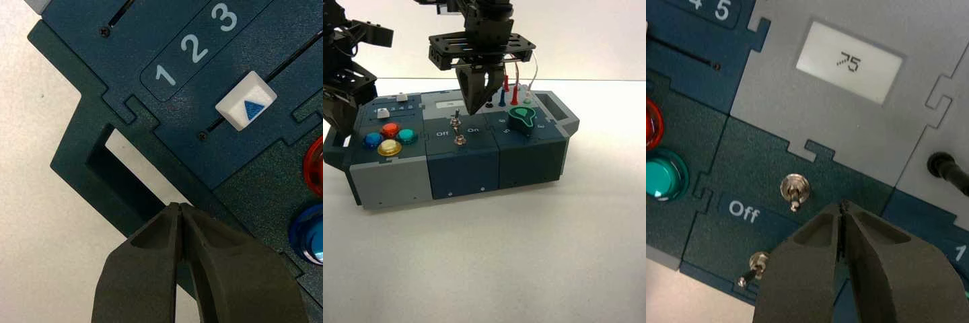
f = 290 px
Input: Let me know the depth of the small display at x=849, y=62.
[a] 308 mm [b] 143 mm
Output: b
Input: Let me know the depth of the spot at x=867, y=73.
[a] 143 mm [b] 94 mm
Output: a
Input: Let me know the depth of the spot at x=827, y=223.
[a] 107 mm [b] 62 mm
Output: a
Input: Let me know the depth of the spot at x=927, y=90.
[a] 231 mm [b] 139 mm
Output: b
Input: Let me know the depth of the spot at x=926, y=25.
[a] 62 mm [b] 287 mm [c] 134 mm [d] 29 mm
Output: c
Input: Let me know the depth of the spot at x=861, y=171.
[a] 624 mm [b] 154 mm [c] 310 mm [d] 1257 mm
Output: b
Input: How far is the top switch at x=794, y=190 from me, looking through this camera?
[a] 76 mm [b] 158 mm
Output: b
